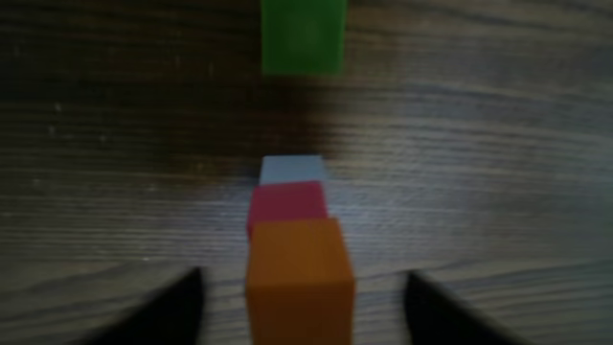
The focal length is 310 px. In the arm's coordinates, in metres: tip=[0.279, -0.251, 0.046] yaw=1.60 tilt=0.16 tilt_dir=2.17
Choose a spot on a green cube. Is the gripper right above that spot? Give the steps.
Green cube: at (303, 36)
Where the gripper would land: (300, 288)
Gap right in the image ≈ 0.004 m
Gap up in the image ≈ 0.072 m
Image right, in the arm's axes = (cos(yaw), sin(yaw)) = (cos(1.60), sin(1.60)) = (-0.029, 1.000)
Image up, in the arm's axes = (-sin(yaw), cos(yaw)) = (-1.000, -0.029)
Move = gap right × image right + gap up × image up = 0.004 × (-0.029, 1.000) + 0.072 × (-1.000, -0.029) = (-0.072, 0.002) m
Target = tip + move = (0.279, -0.251) + (-0.072, 0.002) = (0.207, -0.249) m
Length of the move = √((-0.072)² + 0.002²) = 0.072 m
Lined up (within 0.02 m)? 0.072 ≥ 0.02, so no
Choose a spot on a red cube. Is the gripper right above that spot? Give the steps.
Red cube: at (286, 203)
Where the gripper would land: (300, 288)
Gap right in the image ≈ -0.003 m
Gap up in the image ≈ 0.021 m
Image right, in the arm's axes = (cos(yaw), sin(yaw)) = (cos(1.60), sin(1.60)) = (-0.029, 1.000)
Image up, in the arm's axes = (-sin(yaw), cos(yaw)) = (-1.000, -0.029)
Move = gap right × image right + gap up × image up = -0.003 × (-0.029, 1.000) + 0.021 × (-1.000, -0.029) = (-0.021, -0.004) m
Target = tip + move = (0.279, -0.251) + (-0.021, -0.004) = (0.258, -0.255) m
Length of the move = √((-0.021)² + (-0.004)²) = 0.021 m
Lined up (within 0.02 m)? 0.021 ≥ 0.02, so no
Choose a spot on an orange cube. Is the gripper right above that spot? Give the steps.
Orange cube: at (297, 259)
Where the gripper would land: (300, 288)
Gap right in the image ≈ -0.001 m
Gap up in the image ≈ 0.019 m
Image right, in the arm's axes = (cos(yaw), sin(yaw)) = (cos(1.60), sin(1.60)) = (-0.029, 1.000)
Image up, in the arm's axes = (-sin(yaw), cos(yaw)) = (-1.000, -0.029)
Move = gap right × image right + gap up × image up = -0.001 × (-0.029, 1.000) + 0.019 × (-1.000, -0.029) = (-0.019, -0.002) m
Target = tip + move = (0.279, -0.251) + (-0.019, -0.002) = (0.260, -0.253) m
Length of the move = √((-0.019)² + (-0.002)²) = 0.019 m
Lined up (within 0.02 m)? 0.019 < 0.02, so yes
